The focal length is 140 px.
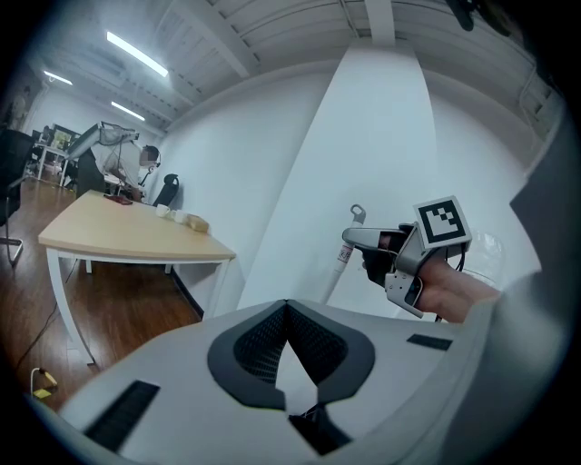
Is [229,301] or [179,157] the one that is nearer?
[229,301]

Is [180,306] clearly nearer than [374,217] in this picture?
No

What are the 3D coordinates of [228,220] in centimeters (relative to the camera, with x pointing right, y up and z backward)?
(-47.7, 7.4, -100.8)

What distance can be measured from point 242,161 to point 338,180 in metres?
0.92

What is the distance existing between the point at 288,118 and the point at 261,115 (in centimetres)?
35.8

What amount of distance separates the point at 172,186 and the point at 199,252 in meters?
1.46

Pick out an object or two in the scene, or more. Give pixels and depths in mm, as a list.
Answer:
- broom handle (340,264): 238 mm

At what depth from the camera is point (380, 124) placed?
41.3 cm

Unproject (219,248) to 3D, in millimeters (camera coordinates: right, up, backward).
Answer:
(-490, -130, -886)

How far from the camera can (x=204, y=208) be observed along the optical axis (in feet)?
3.87

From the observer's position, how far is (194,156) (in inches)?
60.67

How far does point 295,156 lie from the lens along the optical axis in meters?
0.84

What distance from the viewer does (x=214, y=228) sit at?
1065mm

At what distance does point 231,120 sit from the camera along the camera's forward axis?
131.9 cm

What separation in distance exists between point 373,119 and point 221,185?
118.0 centimetres

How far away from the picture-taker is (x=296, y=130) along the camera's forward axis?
88.2 centimetres

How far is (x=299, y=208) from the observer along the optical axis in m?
0.51

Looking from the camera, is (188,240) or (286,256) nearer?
(286,256)
